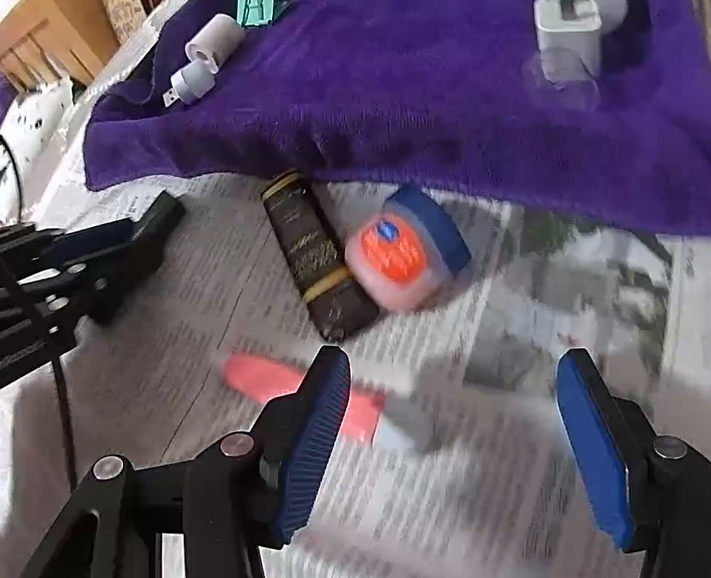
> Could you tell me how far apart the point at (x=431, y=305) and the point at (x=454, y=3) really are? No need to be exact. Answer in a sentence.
The actual distance between the point at (x=431, y=305) and the point at (x=454, y=3) is close to 7 inches.
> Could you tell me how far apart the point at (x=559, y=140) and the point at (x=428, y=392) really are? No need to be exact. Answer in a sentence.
The actual distance between the point at (x=559, y=140) and the point at (x=428, y=392) is close to 3 inches.
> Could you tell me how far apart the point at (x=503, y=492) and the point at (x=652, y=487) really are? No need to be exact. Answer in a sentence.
The actual distance between the point at (x=503, y=492) and the point at (x=652, y=487) is close to 3 inches.
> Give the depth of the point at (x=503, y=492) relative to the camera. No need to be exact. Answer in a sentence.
The point at (x=503, y=492) appears at a camera distance of 5 inches.
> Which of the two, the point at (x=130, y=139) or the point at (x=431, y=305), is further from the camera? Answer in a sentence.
Depth comparison of the point at (x=130, y=139) and the point at (x=431, y=305): the farther is the point at (x=130, y=139).
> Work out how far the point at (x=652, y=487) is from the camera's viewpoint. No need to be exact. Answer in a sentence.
Seen from the camera, the point at (x=652, y=487) lies at a depth of 2 inches.
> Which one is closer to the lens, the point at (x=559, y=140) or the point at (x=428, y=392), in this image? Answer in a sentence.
Between the point at (x=559, y=140) and the point at (x=428, y=392), the lens is nearest to the point at (x=559, y=140).
